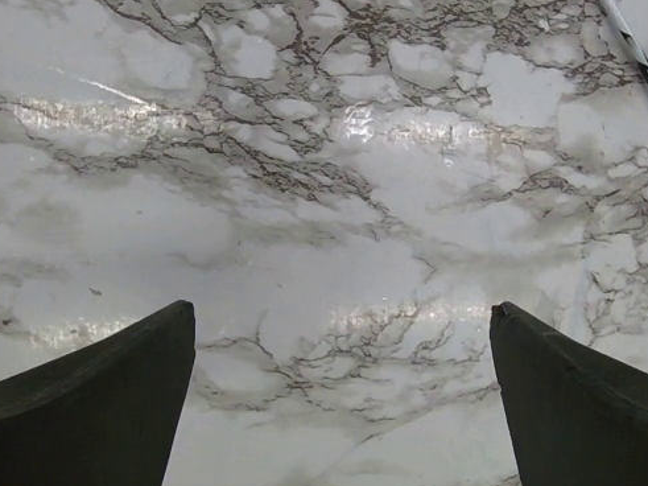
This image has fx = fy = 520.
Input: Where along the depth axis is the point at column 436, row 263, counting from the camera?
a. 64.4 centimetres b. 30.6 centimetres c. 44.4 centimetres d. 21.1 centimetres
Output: b. 30.6 centimetres
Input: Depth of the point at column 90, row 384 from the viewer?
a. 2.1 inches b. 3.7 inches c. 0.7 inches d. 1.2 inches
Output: b. 3.7 inches
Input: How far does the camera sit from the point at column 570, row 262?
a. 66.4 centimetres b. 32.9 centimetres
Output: b. 32.9 centimetres
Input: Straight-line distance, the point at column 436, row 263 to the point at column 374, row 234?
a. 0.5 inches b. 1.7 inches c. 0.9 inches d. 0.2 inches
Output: b. 1.7 inches
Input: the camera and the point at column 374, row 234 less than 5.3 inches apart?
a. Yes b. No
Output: b. No
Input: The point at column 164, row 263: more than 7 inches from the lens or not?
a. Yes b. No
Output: a. Yes
